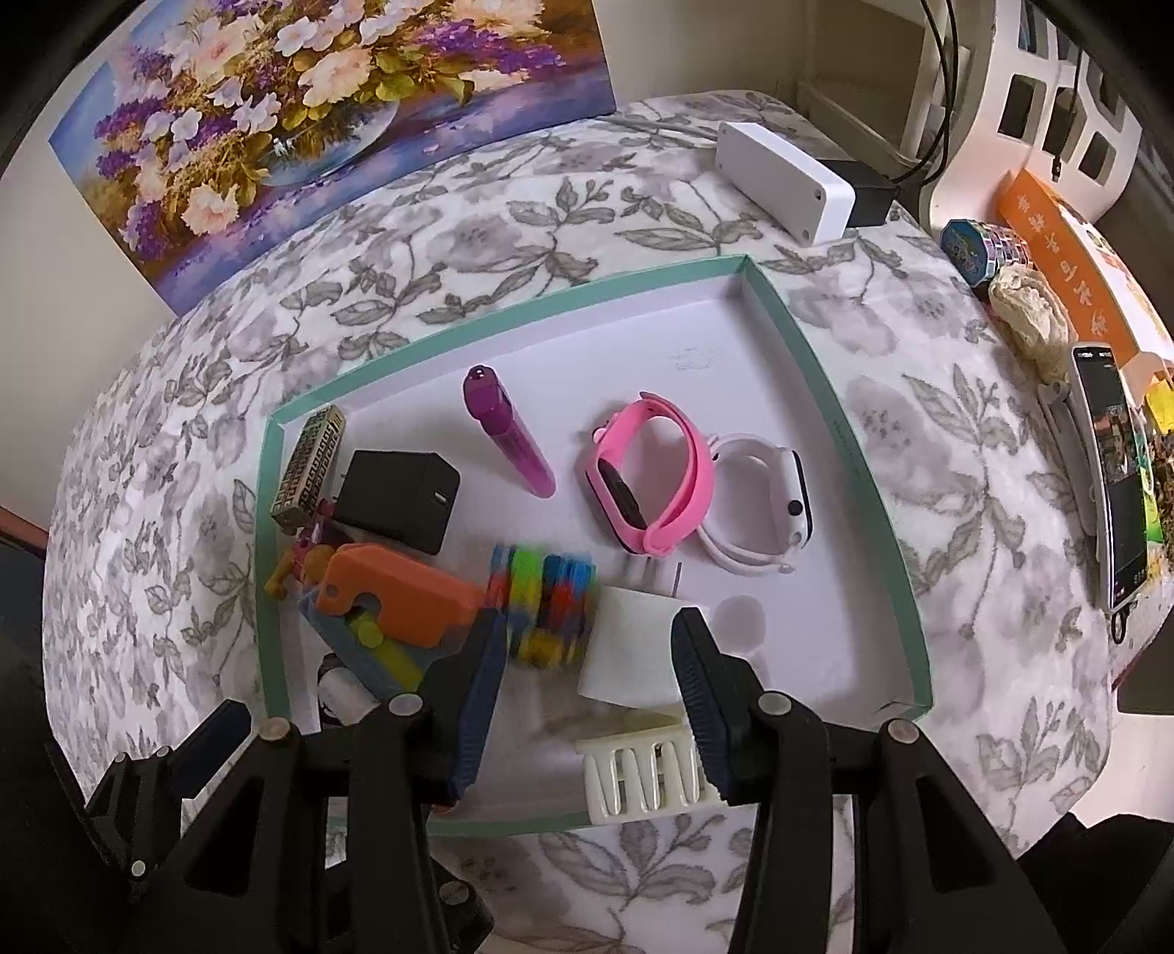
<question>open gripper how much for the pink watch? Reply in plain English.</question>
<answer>I'd put it at 0.047 m.</answer>
